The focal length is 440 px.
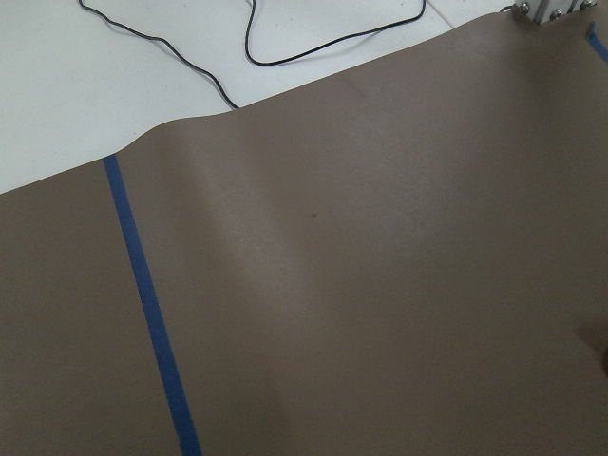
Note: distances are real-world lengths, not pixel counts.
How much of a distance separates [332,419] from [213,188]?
175 millimetres

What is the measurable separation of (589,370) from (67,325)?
309 mm

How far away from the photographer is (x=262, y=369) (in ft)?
0.84

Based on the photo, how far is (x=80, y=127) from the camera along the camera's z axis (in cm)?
49.8

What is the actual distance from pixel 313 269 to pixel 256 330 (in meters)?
0.05

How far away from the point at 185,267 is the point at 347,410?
5.31 inches

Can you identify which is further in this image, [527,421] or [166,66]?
[166,66]

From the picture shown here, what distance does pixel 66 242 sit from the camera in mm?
304

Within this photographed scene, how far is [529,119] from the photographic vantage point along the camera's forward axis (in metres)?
0.33

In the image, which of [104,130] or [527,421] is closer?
[527,421]

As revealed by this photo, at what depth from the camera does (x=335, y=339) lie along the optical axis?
0.26 m

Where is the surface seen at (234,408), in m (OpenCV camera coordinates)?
(-0.039, 0.099, 0.247)

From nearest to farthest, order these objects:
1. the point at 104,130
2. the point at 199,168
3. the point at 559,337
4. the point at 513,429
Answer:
the point at 513,429 < the point at 559,337 < the point at 199,168 < the point at 104,130

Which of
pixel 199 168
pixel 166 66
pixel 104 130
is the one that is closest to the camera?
pixel 199 168

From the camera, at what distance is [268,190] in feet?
1.04

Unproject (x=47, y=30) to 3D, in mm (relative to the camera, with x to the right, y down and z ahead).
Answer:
(-342, -266, 585)

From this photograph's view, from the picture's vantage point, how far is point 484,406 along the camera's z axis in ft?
0.79

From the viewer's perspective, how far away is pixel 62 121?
19.86 inches

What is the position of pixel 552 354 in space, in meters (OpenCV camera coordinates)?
(0.141, 0.071, 0.250)

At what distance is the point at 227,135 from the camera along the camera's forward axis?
34.3cm

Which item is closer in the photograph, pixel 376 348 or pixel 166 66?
pixel 376 348

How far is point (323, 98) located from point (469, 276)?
0.18 meters

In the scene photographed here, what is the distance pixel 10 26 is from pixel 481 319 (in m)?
0.69
